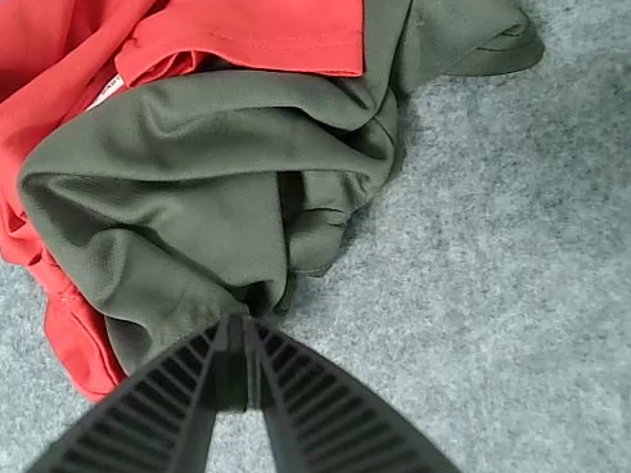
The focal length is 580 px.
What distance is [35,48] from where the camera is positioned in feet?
0.809

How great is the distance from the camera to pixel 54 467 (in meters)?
0.081

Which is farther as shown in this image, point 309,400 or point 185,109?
point 185,109

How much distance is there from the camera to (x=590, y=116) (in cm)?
22.5

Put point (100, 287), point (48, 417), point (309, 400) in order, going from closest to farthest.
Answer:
point (309, 400)
point (100, 287)
point (48, 417)

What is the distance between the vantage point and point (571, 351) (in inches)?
8.89

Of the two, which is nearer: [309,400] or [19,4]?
[309,400]

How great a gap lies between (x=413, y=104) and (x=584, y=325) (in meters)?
0.109

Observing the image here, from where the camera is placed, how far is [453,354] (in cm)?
24.1

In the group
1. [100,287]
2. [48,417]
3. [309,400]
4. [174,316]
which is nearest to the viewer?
[309,400]

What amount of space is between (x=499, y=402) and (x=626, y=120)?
0.116m

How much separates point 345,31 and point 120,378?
0.178 metres

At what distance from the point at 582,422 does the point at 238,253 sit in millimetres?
142

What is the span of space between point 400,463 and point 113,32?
225 mm

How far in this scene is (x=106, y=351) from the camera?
25.0cm

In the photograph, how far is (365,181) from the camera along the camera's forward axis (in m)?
0.223

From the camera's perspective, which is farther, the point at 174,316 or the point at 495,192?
the point at 495,192

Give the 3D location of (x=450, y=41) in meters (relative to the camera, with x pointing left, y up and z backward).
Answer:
(-0.051, 0.073, -0.223)

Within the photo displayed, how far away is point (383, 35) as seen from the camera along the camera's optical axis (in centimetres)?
22.6

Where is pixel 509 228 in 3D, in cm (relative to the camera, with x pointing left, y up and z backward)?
(-7.6, 0.3, -23.5)

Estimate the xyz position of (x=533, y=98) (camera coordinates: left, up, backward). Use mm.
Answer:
(-84, 54, -232)

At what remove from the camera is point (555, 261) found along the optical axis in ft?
0.750
